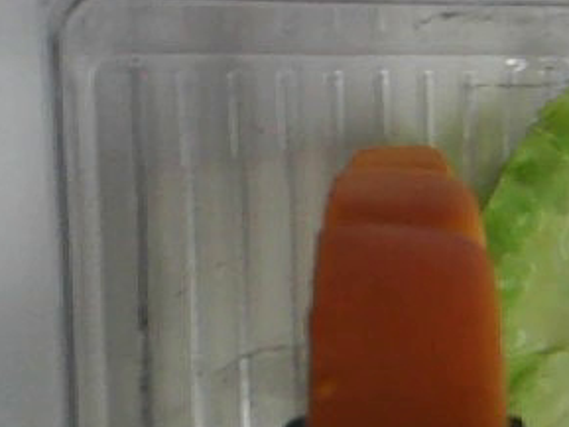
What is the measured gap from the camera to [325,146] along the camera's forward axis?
22.4 cm

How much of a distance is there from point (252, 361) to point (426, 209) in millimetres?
128

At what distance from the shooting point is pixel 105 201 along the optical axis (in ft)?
0.701

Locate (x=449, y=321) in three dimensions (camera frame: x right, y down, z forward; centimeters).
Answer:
(1.5, 1.0, 8.5)

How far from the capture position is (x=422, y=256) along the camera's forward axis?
0.090 meters

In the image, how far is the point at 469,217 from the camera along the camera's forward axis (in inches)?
3.97

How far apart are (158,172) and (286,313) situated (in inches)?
1.69

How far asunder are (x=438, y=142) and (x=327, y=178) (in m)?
0.029

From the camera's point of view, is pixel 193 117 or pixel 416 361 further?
pixel 193 117

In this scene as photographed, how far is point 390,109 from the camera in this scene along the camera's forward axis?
0.227m

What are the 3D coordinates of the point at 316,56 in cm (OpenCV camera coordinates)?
(0.7, -3.6, 22.2)

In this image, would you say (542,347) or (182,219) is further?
(182,219)

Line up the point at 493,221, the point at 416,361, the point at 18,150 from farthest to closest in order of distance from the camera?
the point at 18,150, the point at 493,221, the point at 416,361

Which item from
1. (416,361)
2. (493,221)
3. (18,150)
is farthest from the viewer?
(18,150)

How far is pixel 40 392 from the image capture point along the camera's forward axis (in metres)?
0.213

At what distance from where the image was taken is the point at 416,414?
0.081 metres

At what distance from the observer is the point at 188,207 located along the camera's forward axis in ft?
0.714

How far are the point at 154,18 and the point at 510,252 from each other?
0.302ft

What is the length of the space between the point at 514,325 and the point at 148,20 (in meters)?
0.101

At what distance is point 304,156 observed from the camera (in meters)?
0.223

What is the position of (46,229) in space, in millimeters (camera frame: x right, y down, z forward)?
(-49, 3, 211)

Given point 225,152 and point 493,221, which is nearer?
point 493,221
